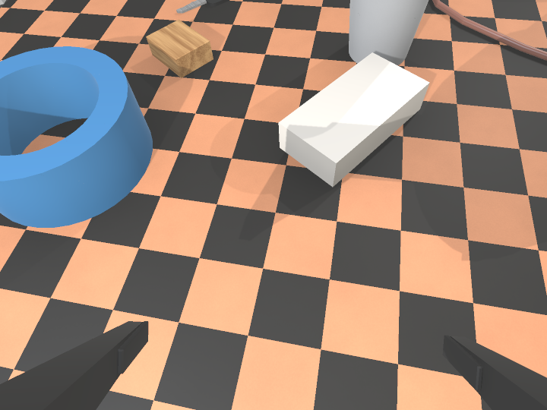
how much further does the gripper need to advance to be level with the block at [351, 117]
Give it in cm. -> Approx. 10.8 cm.
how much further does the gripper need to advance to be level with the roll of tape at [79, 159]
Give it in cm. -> Approx. 6.7 cm.
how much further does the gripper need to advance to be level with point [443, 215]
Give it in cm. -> Approx. 9.0 cm.
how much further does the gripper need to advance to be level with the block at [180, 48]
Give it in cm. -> Approx. 16.7 cm.
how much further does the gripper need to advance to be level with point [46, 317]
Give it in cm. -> Approx. 6.2 cm.
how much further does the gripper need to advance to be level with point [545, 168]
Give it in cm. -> Approx. 10.7 cm.
